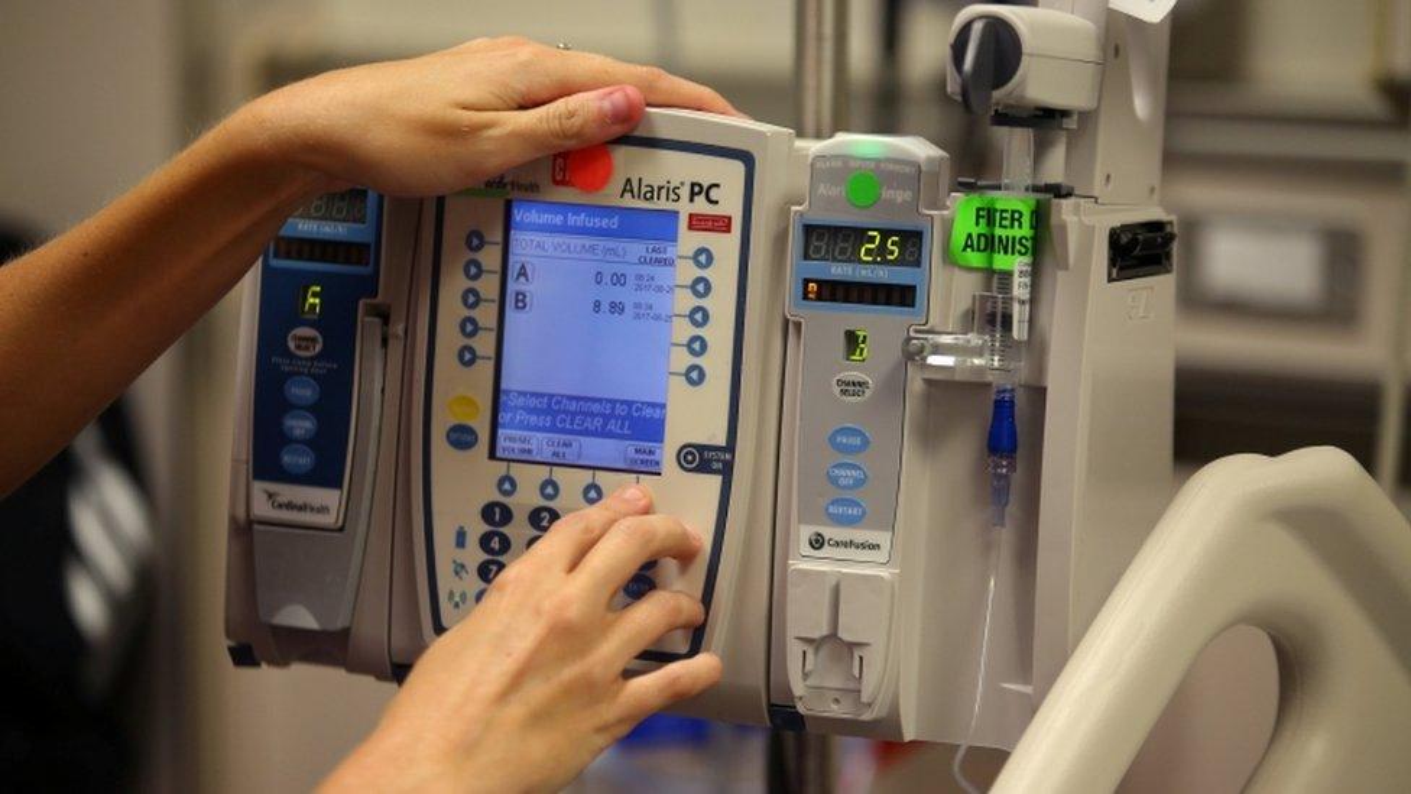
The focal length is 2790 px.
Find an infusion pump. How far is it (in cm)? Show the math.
Position in the image: (704, 407)
Endpoints: (242, 392), (1167, 450)
Apparent span = √((1167 - 242)² + (450 - 392)²) = 927 px
Real span ≈ 36.2 cm
Distance from the camera = focal length × real span / apparent span = 2790 × 36.2 / 927 = 109.0 cm
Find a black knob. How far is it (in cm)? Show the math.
Position in the image: (985, 60)
Endpoints: (975, 113), (995, 16)
Apparent span = √((995 - 975)² + (113 - 16)²) = 99 px
Real span ≈ 3.7 cm
Distance from the camera = focal length × real span / apparent span = 2790 × 3.7 / 99 = 104.3 cm
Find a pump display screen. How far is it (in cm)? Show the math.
Position in the image: (584, 336)
Endpoints: (579, 466), (590, 206)
Apparent span = √((590 - 579)² + (466 - 206)²) = 260 px
Real span ≈ 10.2 cm
Distance from the camera = focal length × real span / apparent span = 2790 × 10.2 / 260 = 109.5 cm
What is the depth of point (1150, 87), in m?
1.12
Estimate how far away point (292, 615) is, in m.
1.14
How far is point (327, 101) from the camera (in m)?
1.08
